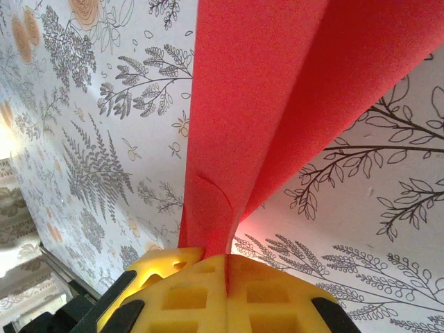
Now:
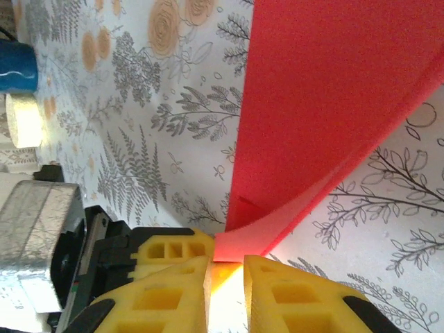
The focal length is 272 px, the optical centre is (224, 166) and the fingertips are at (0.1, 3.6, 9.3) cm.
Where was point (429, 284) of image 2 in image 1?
[431, 245]
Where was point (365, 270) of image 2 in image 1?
[352, 239]
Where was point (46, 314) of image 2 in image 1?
out of view
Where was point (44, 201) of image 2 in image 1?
out of view
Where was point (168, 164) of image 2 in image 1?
[125, 151]
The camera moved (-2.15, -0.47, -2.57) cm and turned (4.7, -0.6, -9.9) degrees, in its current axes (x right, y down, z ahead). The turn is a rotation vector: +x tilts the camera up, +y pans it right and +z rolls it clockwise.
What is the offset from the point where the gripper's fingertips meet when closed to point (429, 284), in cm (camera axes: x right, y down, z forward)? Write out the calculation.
Match in image 1: (431, 245)
Lens distortion: small
Corrected for the turn = (431, 245) rotated by (-4.7, 0.6, 9.9) degrees = (423, 307)
Shift in y = 307 - 284 = 23 px
Pixels from centre = 307 - 166 = 141 px
Depth = (focal length × move down - pixels from centre × move ahead) / shift = (272 × (-0.47) - 141 × (-2.57)) / 23 = (-127.84 - (-362.37)) / 23 = 234.53 / 23 = 10.2 cm
Right of the camera = (x - centre x) × depth / focal length = (429 - 224) × 10.2 / 272 = 7.7 cm
Down from the camera = (y - centre y) × depth / focal length = (284 - 166) × 10.2 / 272 = 4.4 cm
Offset = (right, down, depth) - fingertips = (7.7, 4.4, 10.2) - (0.1, 3.6, 9.3) = (7.6, 0.8, 0.9) cm
Between the fingers? no
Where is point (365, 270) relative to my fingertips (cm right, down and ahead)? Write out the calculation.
Match in image 1: (352, 239)
Lens distortion: small
Corrected for the turn = (352, 239) rotated by (-4.7, 0.6, 9.9) degrees = (342, 286)
Shift in x = 342 - 365 = -23 px
Pixels from centre = 342 - 224 = 118 px
Depth = (focal length × move right - pixels from centre × move ahead) / shift = (272 × (-2.15) - 118 × (-2.57)) / (-23) = (-584.8 - (-303.26)) / (-23) = -281.54 / (-23) = 12.2 cm
Right of the camera ≈ 6.4 cm
Down from the camera ≈ 4.8 cm
Offset = (right, down, depth) - fingertips = (6.4, 4.8, 12.2) - (0.1, 3.6, 9.3) = (6.3, 1.2, 2.9) cm
Between the fingers? no
